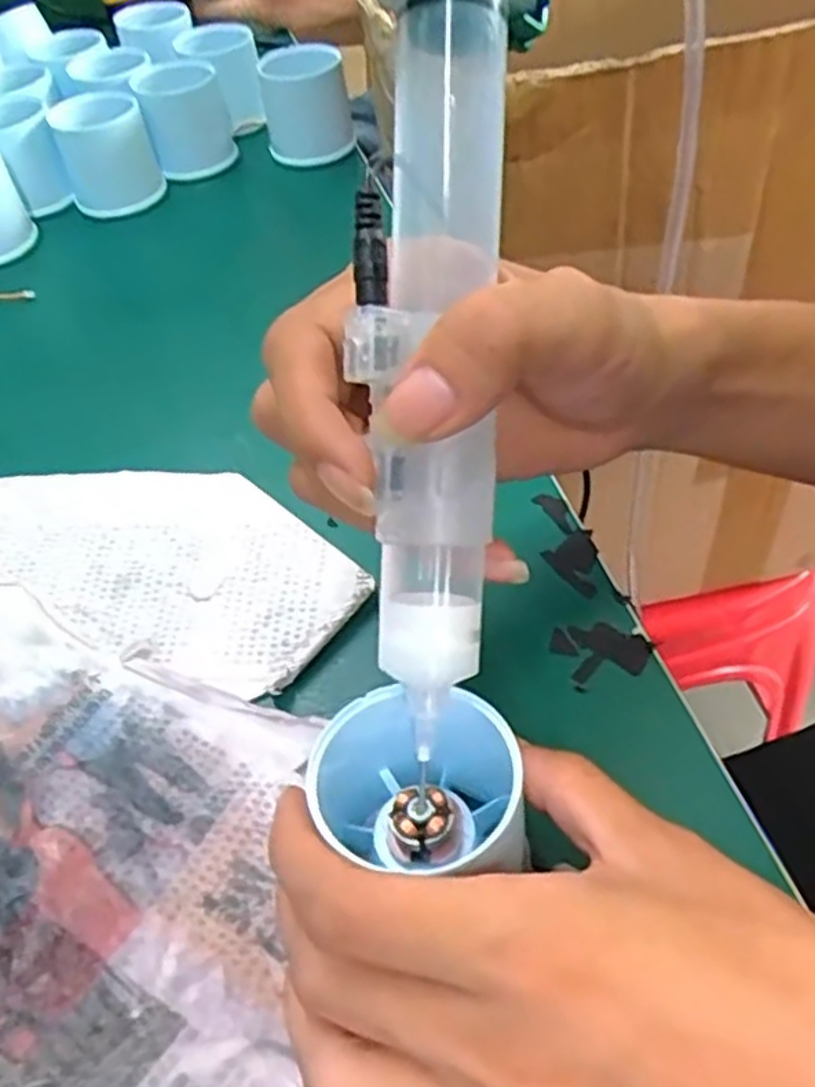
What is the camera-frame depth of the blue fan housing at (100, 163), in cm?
51.3
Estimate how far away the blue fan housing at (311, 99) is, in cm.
53.1
